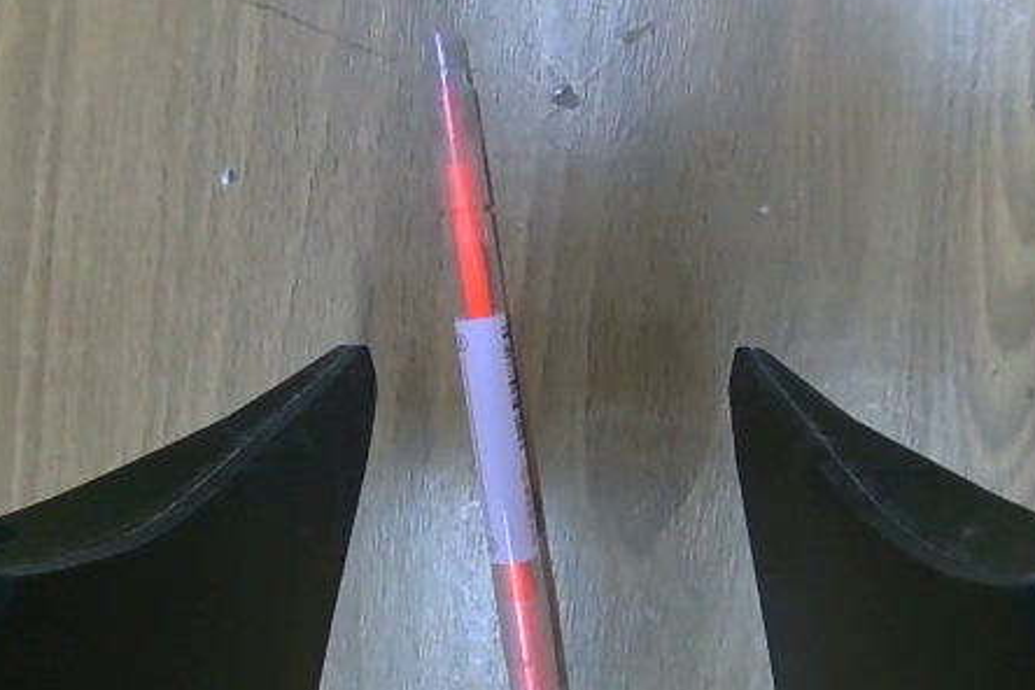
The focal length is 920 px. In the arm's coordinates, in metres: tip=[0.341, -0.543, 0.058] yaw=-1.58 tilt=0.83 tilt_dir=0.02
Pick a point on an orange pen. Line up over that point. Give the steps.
Orange pen: pixel (486, 364)
Where the gripper would land: (563, 341)
Gap right in the picture ~ -0.015 m
Gap up in the picture ~ -0.004 m
Picture right, in the arm's axes = (cos(yaw), sin(yaw)) = (cos(-1.58), sin(-1.58)) = (-0.009, -1.000)
Picture up, in the arm's axes = (-sin(yaw), cos(yaw)) = (1.000, -0.009)
Move = gap right * picture right + gap up * picture up = -0.015 * (-0.009, -1.000) + (-0.004) * (1.000, -0.009) = (-0.004, 0.015) m
Goal = tip + move = (0.341, -0.543) + (-0.004, 0.015) = (0.337, -0.528) m
Length of the move = sqrt((-0.004)**2 + 0.015**2) = 0.016 m
Already lined up (within 0.02 m)? 0.016 < 0.02, so yes
